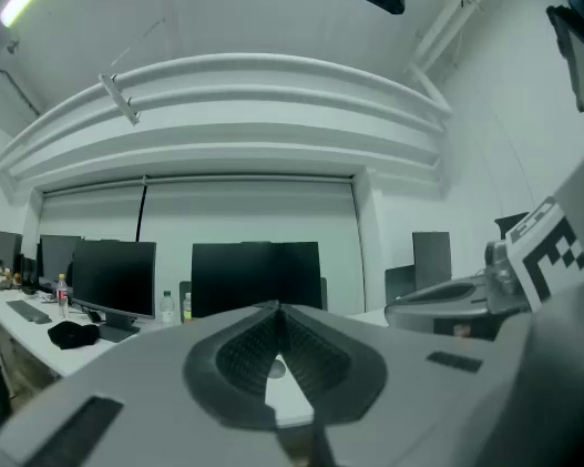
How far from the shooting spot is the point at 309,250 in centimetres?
69.7

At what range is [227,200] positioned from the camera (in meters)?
1.14

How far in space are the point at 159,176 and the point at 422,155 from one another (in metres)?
2.32

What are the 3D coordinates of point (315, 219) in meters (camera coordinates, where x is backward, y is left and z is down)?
(-1.233, -0.173, -0.107)

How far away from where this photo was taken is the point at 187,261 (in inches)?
39.58

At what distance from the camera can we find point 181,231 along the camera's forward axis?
3.389 ft

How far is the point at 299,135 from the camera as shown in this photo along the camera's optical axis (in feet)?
3.58

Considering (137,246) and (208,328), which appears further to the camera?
(137,246)

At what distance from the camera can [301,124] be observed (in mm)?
1004

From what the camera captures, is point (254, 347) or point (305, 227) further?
point (305, 227)

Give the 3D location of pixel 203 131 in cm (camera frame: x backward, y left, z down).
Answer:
(-93.1, 59.5, -69.5)

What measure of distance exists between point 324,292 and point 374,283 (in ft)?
1.53

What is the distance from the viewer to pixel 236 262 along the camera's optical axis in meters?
0.63

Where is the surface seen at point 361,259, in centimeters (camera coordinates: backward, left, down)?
(-124.4, -53.8, 19.8)

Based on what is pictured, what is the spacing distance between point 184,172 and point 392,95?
5.451ft

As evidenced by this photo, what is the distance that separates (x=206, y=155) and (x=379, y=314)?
1444 millimetres

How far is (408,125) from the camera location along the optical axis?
0.96 metres

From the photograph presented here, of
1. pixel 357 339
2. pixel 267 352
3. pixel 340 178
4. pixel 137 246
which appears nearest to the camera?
pixel 357 339

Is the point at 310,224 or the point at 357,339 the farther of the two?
the point at 310,224

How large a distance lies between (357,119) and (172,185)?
153.6 cm

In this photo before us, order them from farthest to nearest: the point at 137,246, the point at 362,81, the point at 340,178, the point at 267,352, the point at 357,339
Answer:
the point at 340,178 → the point at 362,81 → the point at 137,246 → the point at 267,352 → the point at 357,339

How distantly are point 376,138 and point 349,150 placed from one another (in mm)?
238

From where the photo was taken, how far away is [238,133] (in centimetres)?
100.8
